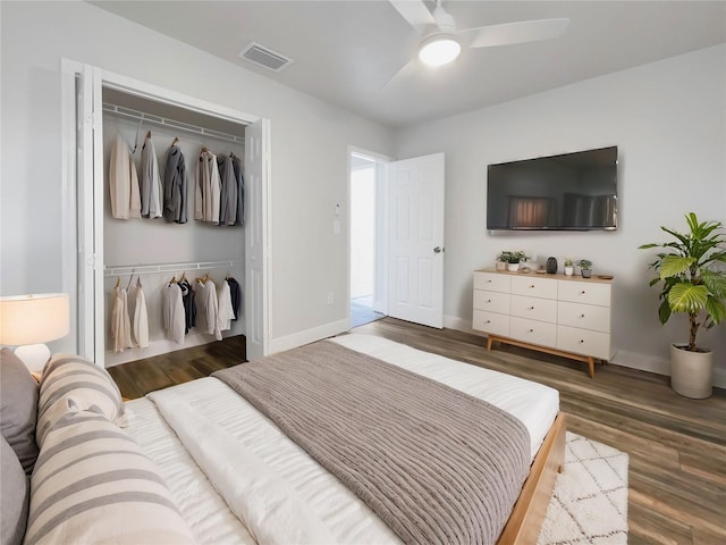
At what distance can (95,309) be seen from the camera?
6.75 ft

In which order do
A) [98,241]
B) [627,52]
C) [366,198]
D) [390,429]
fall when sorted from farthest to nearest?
1. [366,198]
2. [627,52]
3. [98,241]
4. [390,429]

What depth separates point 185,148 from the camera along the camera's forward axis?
346 cm

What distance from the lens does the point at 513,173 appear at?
11.7 feet

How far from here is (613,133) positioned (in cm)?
304

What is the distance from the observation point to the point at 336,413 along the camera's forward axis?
3.98ft

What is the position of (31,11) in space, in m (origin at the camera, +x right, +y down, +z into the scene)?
(-1.91, -1.50, 1.97)

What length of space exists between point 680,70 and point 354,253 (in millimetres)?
5009

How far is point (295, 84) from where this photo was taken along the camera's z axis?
325 centimetres

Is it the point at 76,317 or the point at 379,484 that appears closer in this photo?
the point at 379,484

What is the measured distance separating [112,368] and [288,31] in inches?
123

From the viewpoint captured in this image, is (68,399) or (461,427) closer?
(68,399)

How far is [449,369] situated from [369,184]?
520 cm

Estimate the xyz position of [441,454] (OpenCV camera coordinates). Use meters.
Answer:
(0.23, 0.53, 0.99)

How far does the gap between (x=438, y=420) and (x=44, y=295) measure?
75.7 inches

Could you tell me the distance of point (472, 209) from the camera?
4.01m

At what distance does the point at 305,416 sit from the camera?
1.19 metres

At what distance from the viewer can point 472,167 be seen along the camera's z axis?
13.1 ft

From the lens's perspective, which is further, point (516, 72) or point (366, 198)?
point (366, 198)

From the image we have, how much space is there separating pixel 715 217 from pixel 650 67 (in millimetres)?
1332

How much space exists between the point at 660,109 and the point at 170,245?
4.56 meters

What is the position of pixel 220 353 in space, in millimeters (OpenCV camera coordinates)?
(-1420, 809, 3412)

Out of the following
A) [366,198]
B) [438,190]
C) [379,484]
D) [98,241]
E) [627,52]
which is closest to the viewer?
[379,484]
